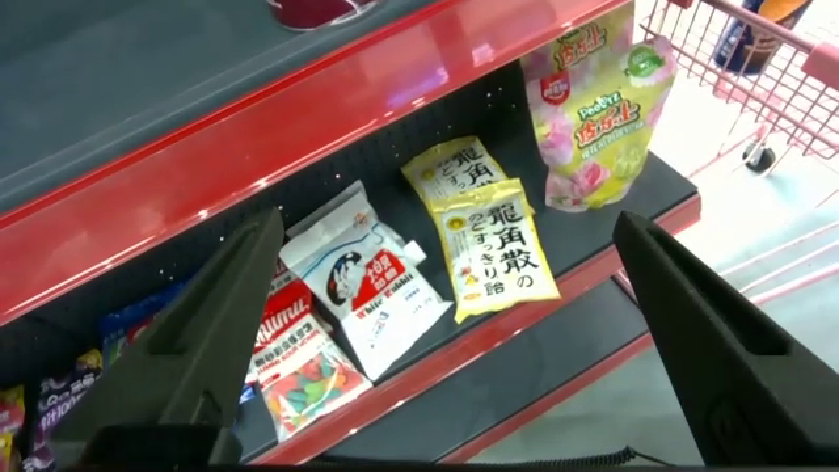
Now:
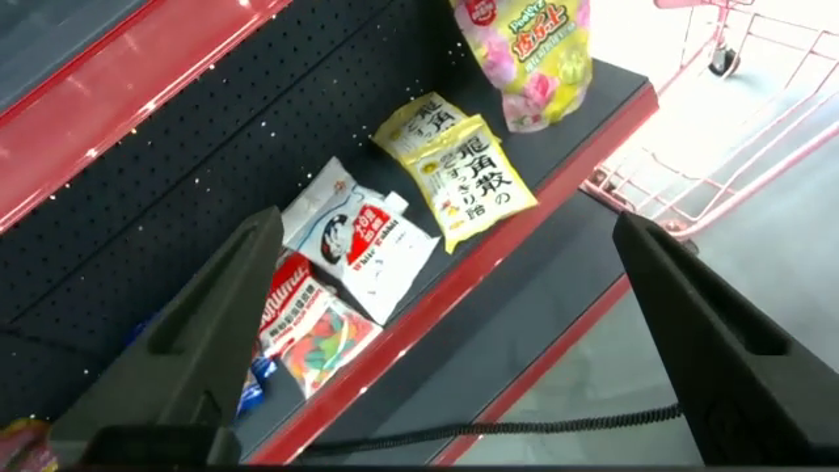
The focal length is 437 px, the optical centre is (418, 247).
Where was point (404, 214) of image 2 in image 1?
[419, 266]
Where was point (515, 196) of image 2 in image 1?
[538, 282]
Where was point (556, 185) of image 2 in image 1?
[582, 278]
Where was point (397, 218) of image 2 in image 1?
[413, 272]
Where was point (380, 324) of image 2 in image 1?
[371, 380]
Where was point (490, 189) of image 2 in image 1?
[515, 268]
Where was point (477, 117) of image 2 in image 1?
[516, 181]
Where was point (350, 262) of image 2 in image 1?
[354, 308]
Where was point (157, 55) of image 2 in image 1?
[225, 160]
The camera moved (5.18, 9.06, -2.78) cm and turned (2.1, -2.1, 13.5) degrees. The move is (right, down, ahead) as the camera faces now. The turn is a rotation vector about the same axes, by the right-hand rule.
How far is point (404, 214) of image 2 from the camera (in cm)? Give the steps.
In image 1: (419, 266)
Lens distortion: small
Corrected for the turn = (419, 266) rotated by (-2.1, 2.1, -13.5) degrees = (441, 279)
Disparity in y = 279 − 214 = 65 px
Pixels from centre = 279 − 247 = 32 px
Depth = (focal length × move down − pixels from centre × move ahead) / disparity = (437 × 9.06 − 32 × (-2.78)) / 65 = (3959.22 − (-88.96)) / 65 = 4048.18 / 65 = 62.3 cm
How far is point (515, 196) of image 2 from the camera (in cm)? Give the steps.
In image 1: (538, 282)
Lens distortion: small
Corrected for the turn = (538, 282) rotated by (-2.1, 2.1, -13.5) degrees = (562, 267)
Disparity in y = 267 − 196 = 71 px
Pixels from centre = 267 − 247 = 20 px
Depth = (focal length × move down − pixels from centre × move ahead) / disparity = (437 × 9.06 − 20 × (-2.78)) / 71 = (3959.22 − (-55.6)) / 71 = 4014.82 / 71 = 56.5 cm
